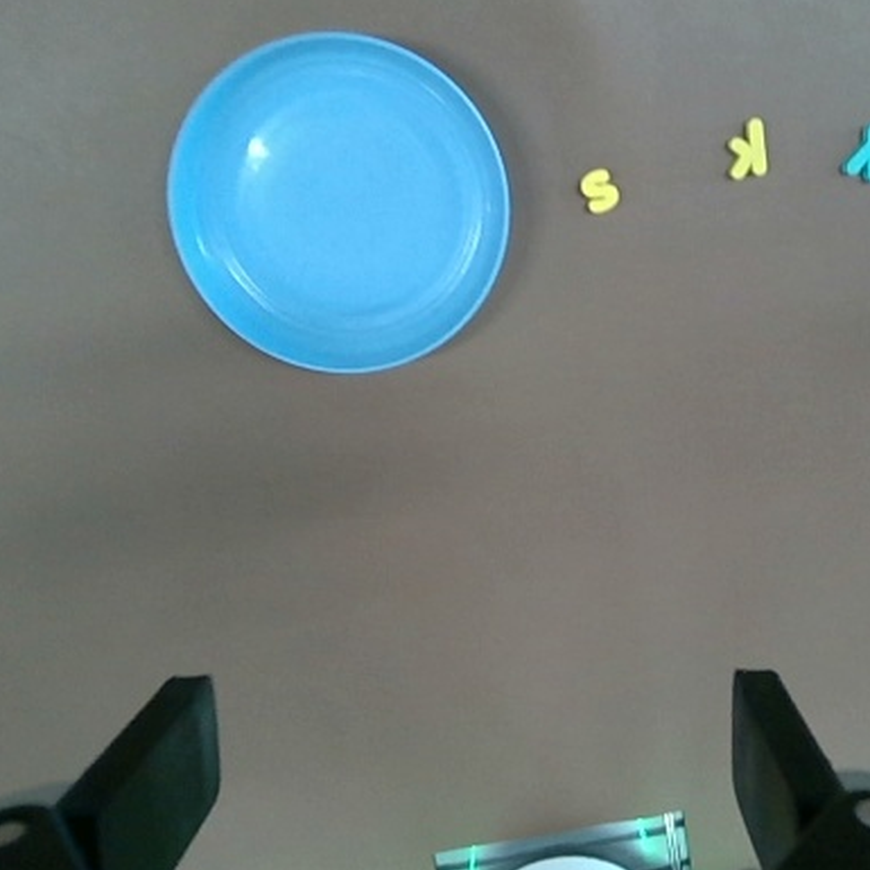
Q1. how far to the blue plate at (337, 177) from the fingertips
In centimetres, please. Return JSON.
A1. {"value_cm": 41.4}

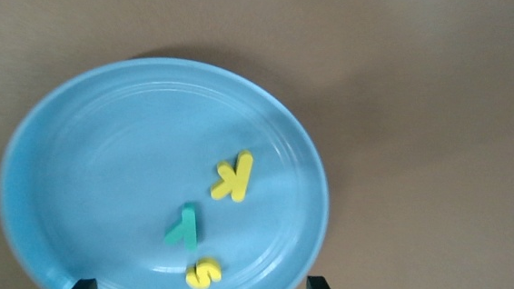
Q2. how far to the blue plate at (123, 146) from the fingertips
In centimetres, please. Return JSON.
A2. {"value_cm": 9.9}

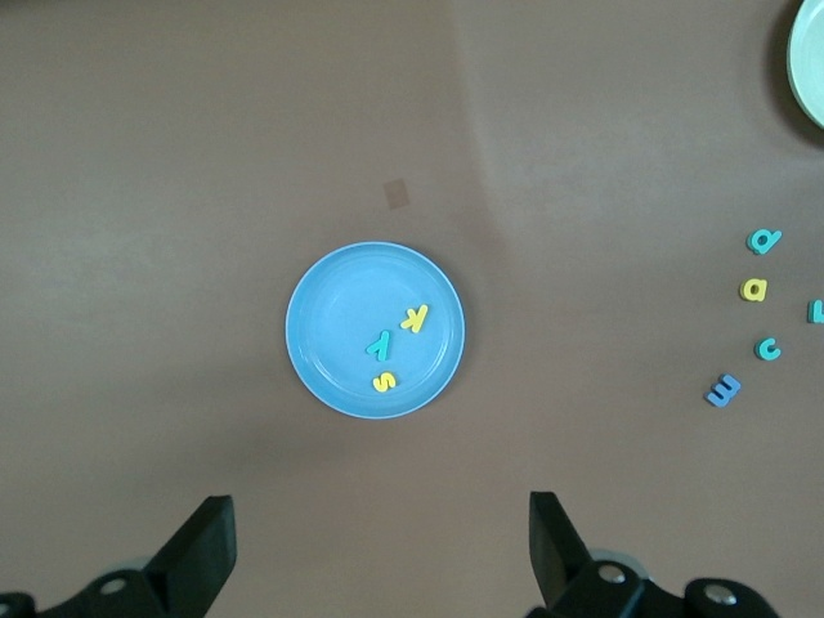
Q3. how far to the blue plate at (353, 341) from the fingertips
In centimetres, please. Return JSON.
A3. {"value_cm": 41.5}

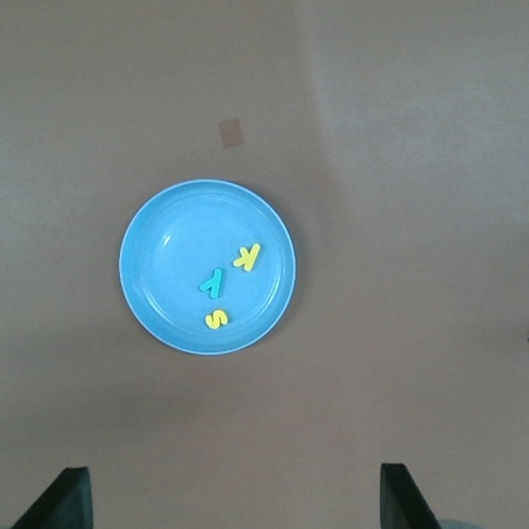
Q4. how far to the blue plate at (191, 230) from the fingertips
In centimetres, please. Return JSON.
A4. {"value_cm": 42.6}

